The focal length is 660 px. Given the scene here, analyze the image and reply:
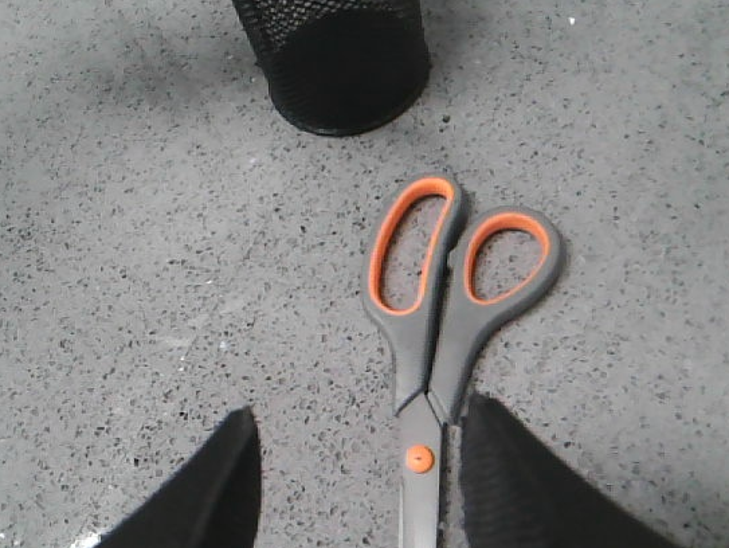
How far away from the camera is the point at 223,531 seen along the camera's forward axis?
84mm

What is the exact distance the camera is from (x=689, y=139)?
0.28 metres

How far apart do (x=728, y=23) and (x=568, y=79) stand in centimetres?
7.9

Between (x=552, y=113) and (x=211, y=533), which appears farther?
(x=552, y=113)

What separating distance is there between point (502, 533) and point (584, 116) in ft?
0.82

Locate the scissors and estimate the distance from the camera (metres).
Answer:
(430, 370), 0.250 metres

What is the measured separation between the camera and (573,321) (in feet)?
0.84

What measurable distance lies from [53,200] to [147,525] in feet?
0.95

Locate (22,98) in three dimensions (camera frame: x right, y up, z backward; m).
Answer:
(-0.190, 0.097, -0.367)

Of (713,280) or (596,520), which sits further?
(713,280)

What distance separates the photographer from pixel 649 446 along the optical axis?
230 mm

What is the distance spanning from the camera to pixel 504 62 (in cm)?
32.3

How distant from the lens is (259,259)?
11.57 inches

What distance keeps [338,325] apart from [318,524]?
77 millimetres

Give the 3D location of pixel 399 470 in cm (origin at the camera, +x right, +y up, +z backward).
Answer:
(1.3, -7.2, -24.2)

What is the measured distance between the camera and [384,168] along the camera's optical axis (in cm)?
30.6

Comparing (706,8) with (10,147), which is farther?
(10,147)

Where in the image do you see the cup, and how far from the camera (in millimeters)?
(334, 39), 275 millimeters

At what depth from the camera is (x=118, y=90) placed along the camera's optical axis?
358mm
